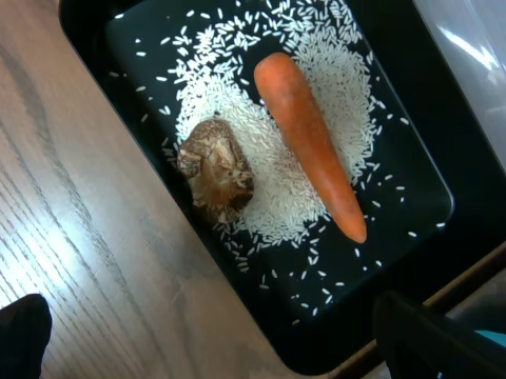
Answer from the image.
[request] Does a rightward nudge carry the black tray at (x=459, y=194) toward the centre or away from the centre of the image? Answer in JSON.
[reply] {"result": "away from the centre"}
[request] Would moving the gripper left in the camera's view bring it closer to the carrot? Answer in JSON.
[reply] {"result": "no"}
